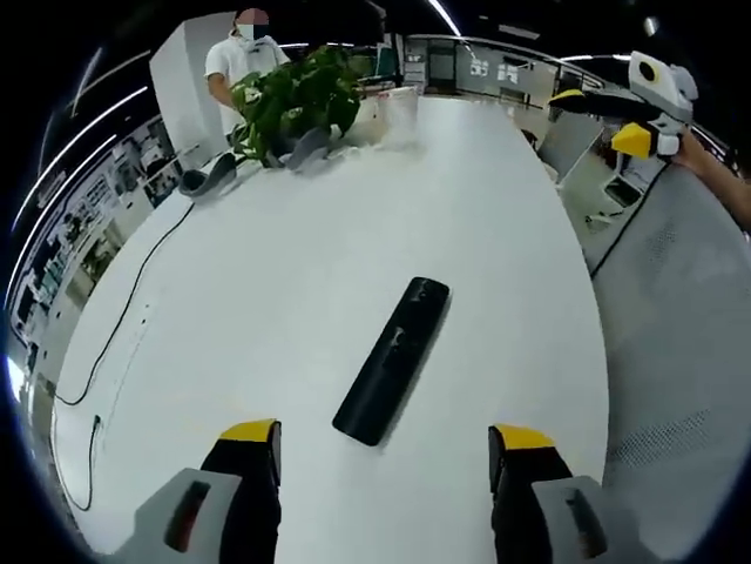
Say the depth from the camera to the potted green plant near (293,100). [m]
The distance between the lens and the potted green plant near (293,100) is 0.359 metres.
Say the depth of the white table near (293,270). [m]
The distance between the lens and the white table near (293,270) is 0.266 metres.
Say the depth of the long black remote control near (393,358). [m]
The distance between the lens and the long black remote control near (393,358) is 0.184 metres.
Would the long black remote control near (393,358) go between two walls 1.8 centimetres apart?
No
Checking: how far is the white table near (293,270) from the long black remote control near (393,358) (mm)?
The real-world distance between the white table near (293,270) and the long black remote control near (393,358) is approximately 159 millimetres.
